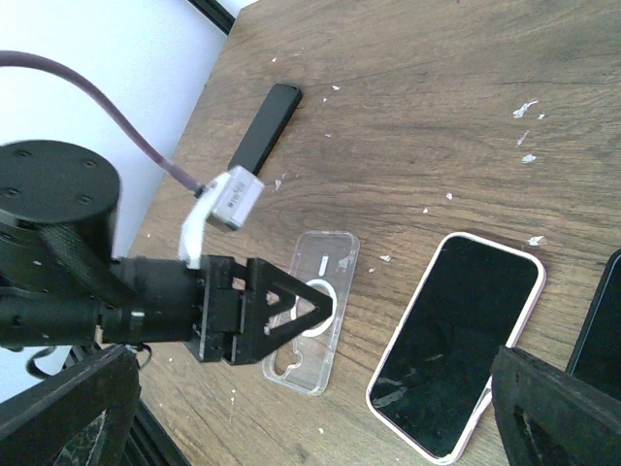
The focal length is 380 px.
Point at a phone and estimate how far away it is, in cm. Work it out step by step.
Position in the image: (477, 291)
Edge pixels: (405, 440), (502, 246)
Size in pixels = sqrt((502 - 405)^2 + (440 - 246)^2) = 217 px
Actual size ≈ 15.0 cm
Distance = focal length * actual size / size in pixels = 380 * 15.0 / 217 = 26.3 cm
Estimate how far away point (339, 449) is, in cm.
30.1
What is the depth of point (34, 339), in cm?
21.1
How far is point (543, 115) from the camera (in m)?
0.288
